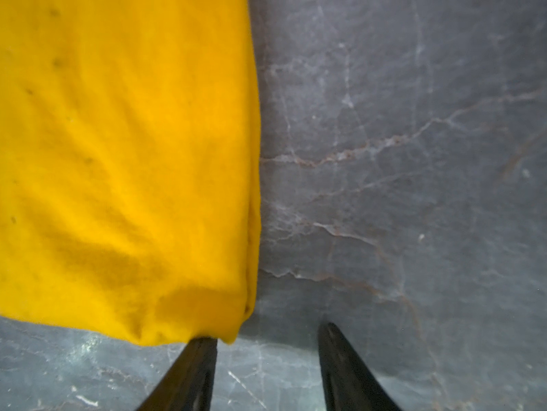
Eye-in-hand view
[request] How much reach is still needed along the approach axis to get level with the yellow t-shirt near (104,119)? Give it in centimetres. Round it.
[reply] Around 2 centimetres forward.
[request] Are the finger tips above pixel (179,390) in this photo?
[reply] Yes.
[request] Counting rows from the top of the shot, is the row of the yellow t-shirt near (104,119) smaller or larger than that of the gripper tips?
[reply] The row number is smaller for the yellow t-shirt near (104,119).
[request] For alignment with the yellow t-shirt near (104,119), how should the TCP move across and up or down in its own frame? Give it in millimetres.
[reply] Move 55 millimetres left and 77 millimetres up.
